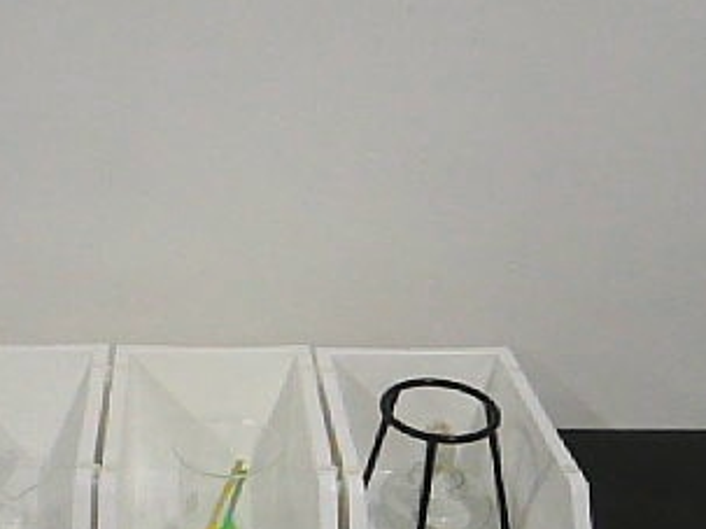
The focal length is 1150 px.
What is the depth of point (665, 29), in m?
0.873
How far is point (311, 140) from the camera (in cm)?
89.7
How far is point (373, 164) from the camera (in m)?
0.905
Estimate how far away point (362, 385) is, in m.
0.900
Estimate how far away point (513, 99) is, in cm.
88.5
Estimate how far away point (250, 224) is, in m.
0.927
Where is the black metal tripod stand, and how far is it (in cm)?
(387, 406), 90.0 cm
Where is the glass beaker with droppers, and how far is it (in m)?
(217, 471), 0.921 m
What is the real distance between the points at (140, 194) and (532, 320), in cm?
34.4
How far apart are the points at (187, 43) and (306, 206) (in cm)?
16.0
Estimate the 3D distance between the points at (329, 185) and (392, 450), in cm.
21.9
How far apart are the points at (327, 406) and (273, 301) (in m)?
0.143
